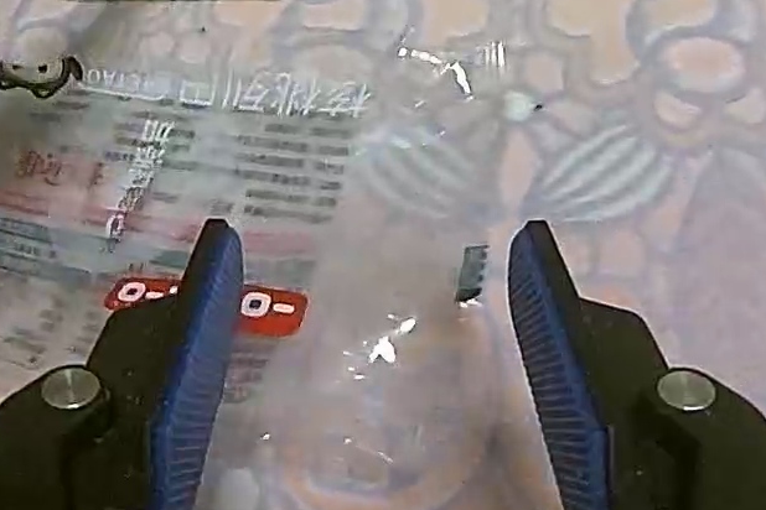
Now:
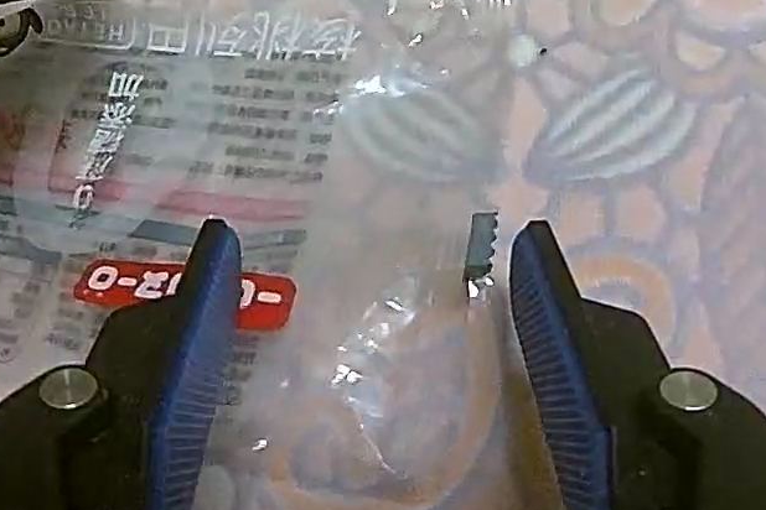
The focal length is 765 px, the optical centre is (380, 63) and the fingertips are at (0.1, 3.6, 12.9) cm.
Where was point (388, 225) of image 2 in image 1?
[395, 256]
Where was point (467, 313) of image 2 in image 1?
[465, 331]
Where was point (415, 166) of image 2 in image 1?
[422, 205]
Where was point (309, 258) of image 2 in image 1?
[321, 281]
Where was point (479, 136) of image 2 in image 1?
[478, 181]
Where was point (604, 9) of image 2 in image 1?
[594, 69]
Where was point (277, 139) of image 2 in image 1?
[292, 184]
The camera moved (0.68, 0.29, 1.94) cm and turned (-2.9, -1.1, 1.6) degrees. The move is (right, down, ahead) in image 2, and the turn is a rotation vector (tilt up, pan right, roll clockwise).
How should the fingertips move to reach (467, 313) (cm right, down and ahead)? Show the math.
Same point in image 1: (465, 331)
Lens distortion: too large to triangulate
Estimated depth ≈ 13.7 cm
Right of the camera ≈ 1.6 cm
Down from the camera ≈ 4.7 cm
Offset = (right, down, depth) − fingertips = (1.6, 4.7, 13.7) − (0.1, 3.6, 12.9) = (1.5, 1.1, 0.8) cm
Between the fingers? maybe
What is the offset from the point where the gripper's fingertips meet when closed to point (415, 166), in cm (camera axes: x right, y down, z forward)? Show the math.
Same point in image 1: (422, 205)
Lens distortion: small
Without the rotation = (422, 205) rotated by (2.9, 1.1, -1.6) degrees = (440, 164)
Shift in x = 440 − 415 = 25 px
Pixels from centre = 440 − 380 = 60 px
Depth = (focal length × move right − pixels from centre × move ahead) ÷ shift = (765 × 0.68 − 60 × 1.94) ÷ 25 = (520.2 − 116.4) ÷ 25 = 403.8 ÷ 25 = 16.2 cm
Right of the camera = (x − centre x) × depth ÷ focal length = (415 − 380) × 16.2 ÷ 765 = 0.7 cm
Down from the camera = (y − centre y) × depth ÷ focal length = (166 − 63) × 16.2 ÷ 765 = 2.2 cm
Offset = (right, down, depth) − fingertips = (0.7, 2.2, 16.2) − (0.1, 3.6, 12.9) = (0.6, -1.4, 3.3) cm
Between the fingers? no
